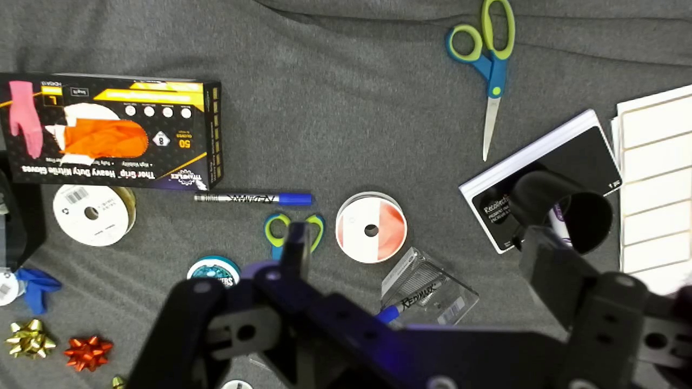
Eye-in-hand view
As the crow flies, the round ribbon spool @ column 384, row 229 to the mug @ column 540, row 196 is 8.1 in.
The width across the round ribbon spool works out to 4.0 in.
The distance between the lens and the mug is 19.1 in.
